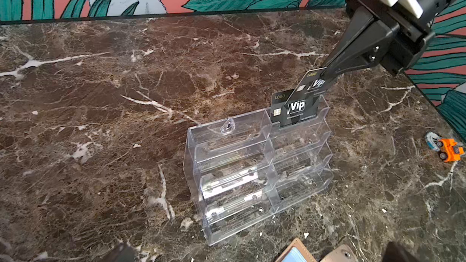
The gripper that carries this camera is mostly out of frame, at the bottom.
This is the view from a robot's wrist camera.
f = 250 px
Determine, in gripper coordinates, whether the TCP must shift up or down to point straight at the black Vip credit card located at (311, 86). Down.
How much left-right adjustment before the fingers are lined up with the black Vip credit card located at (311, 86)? Right: 2.8 inches.
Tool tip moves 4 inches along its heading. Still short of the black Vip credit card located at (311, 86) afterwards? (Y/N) Y.
